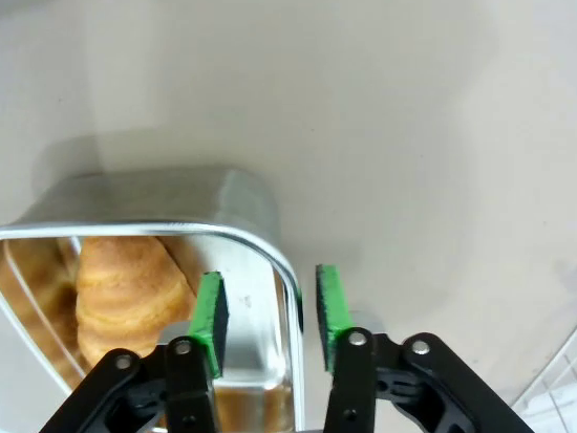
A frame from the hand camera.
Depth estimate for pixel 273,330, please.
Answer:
193 millimeters from the camera.
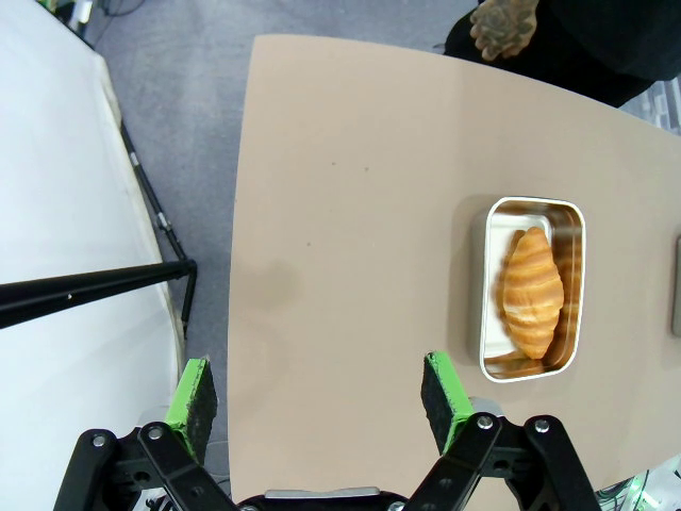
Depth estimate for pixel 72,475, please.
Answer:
69 millimeters from the camera.
